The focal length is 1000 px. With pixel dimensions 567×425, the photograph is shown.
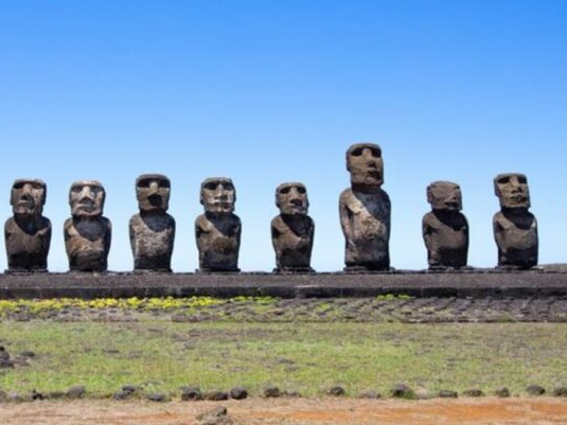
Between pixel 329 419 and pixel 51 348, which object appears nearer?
pixel 329 419

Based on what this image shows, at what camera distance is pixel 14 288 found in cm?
2051

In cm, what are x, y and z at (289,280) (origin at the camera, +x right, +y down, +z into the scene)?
(14, 148, 2179)

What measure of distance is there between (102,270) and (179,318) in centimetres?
731

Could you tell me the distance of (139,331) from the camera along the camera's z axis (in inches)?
567

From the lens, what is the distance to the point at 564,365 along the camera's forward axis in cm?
1095

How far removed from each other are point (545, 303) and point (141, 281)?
828cm

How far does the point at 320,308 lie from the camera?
18.2 metres

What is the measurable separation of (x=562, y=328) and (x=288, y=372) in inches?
256

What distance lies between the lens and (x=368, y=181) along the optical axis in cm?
2372

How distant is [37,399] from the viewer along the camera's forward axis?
8.62 m

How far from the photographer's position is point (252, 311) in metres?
17.8

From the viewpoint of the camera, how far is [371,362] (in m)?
10.9

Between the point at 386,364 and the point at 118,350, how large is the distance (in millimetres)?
3258

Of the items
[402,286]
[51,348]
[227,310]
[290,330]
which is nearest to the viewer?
[51,348]

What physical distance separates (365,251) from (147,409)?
15491 millimetres

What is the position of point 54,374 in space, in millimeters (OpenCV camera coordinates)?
(-2291, 1626, 9885)

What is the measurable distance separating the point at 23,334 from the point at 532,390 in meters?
7.49

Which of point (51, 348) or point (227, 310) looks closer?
point (51, 348)

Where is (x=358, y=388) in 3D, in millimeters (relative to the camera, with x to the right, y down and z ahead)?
(690, 1618, 9241)

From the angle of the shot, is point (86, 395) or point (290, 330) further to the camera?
point (290, 330)

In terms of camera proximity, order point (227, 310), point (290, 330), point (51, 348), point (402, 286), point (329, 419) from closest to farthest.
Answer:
point (329, 419) → point (51, 348) → point (290, 330) → point (227, 310) → point (402, 286)

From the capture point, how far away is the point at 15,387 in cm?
911
